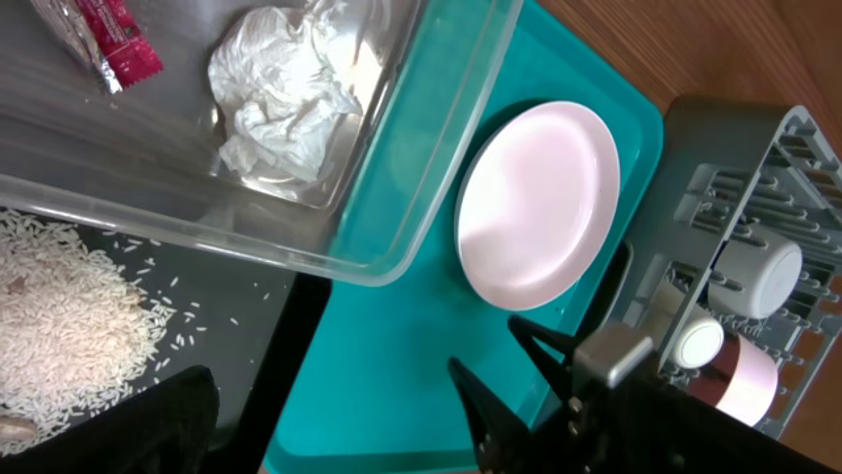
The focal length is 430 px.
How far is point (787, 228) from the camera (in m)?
0.544
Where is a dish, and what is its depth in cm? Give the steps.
Pixel: (536, 204)
Edge pixels: (478, 292), (596, 115)
Span in pixels = sqrt((596 - 478)^2 + (292 - 115)^2) = 213 px
True span: about 18.8 cm
Depth = focal length * true span / span in pixels = 430 * 18.8 / 213 = 38.0 cm
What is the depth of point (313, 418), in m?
0.347
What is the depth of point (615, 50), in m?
0.388
